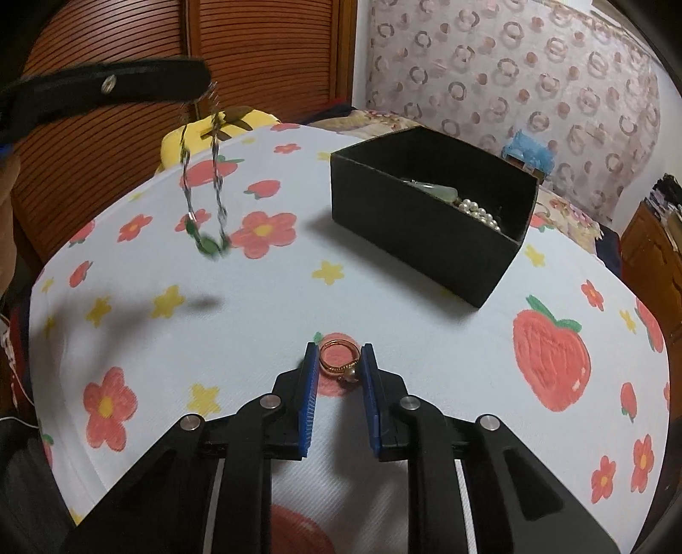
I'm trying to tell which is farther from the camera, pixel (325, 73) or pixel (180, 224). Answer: pixel (325, 73)
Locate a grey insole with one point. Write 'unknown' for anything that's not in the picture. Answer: unknown
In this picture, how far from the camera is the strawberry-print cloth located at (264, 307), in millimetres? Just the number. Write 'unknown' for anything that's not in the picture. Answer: 149
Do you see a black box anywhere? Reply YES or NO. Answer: YES
